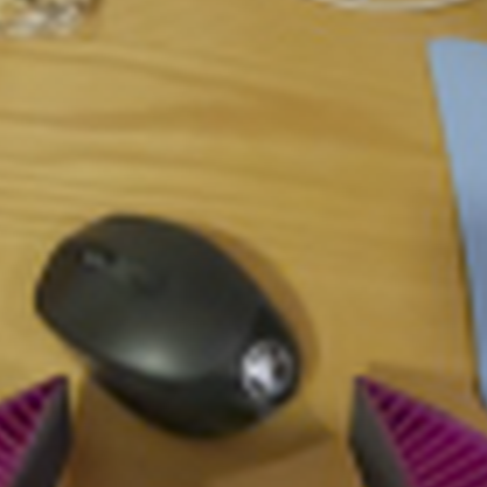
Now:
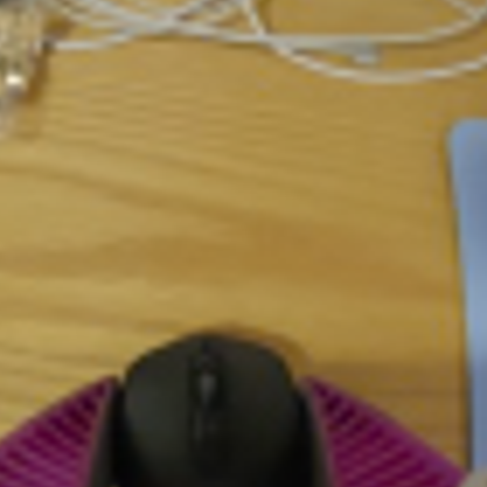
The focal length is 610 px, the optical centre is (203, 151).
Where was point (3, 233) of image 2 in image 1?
[68, 102]
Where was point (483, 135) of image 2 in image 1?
[454, 48]
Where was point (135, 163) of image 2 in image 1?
[178, 55]
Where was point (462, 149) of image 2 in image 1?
[438, 56]
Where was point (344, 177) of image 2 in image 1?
[345, 69]
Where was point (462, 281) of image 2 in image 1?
[444, 144]
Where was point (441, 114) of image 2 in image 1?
[420, 33]
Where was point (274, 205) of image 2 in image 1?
[291, 85]
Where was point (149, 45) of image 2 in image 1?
out of view
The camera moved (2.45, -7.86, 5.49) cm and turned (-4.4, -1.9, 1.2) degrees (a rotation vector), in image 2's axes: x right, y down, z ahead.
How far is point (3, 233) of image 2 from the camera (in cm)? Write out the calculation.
Match in image 1: (68, 102)
Lens distortion: too large to triangulate
Depth ≈ 23.9 cm
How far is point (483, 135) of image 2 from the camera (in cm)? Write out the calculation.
Match in image 1: (454, 48)
Lens distortion: too large to triangulate
Depth ≈ 25.6 cm
